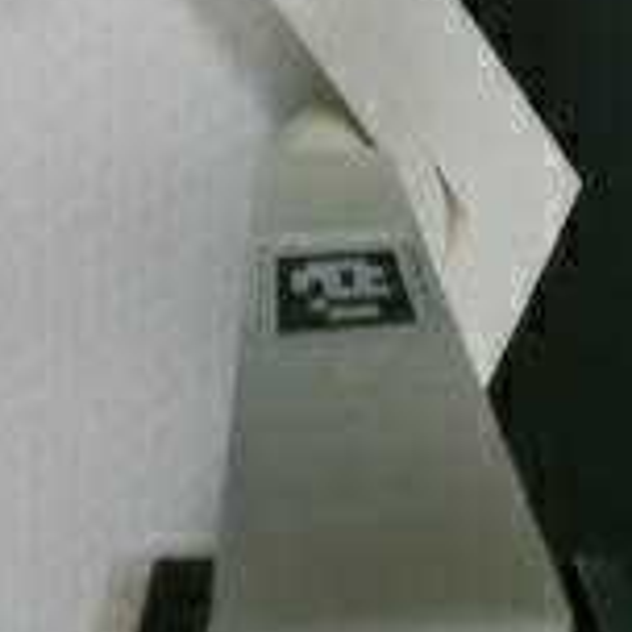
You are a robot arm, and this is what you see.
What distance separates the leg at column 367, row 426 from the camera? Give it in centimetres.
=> That's 8 cm.
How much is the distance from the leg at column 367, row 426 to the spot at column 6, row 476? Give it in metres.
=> approx 0.15 m
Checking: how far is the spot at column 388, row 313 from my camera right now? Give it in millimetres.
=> That's 94 mm.
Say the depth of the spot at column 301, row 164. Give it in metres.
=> Its depth is about 0.15 m.
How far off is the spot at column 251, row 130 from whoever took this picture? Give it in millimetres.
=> I'd estimate 182 mm.
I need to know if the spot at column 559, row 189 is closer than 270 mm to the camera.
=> yes
